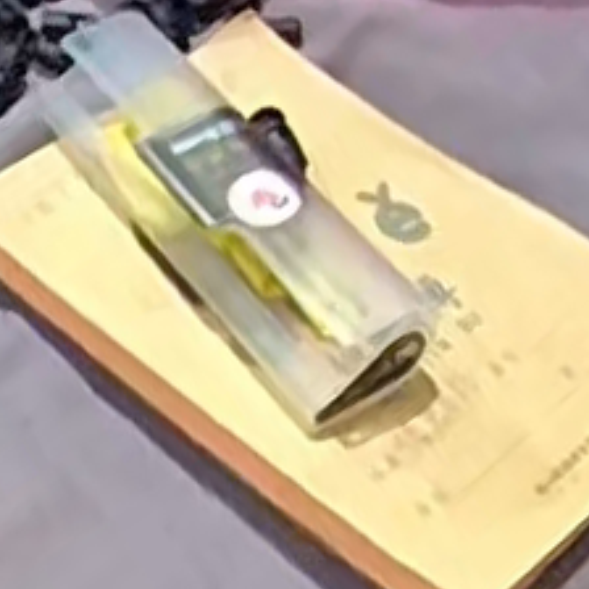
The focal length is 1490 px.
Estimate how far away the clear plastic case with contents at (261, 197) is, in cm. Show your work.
Endpoints: (77, 29), (388, 392)
Physical size ≈ 14.6 cm
Size in the image = √((388 − 77)² + (392 − 29)²) = 478 px
Distance = focal length × physical size ÷ size in the image = 1490 × 14.6 ÷ 478 = 45.5 cm
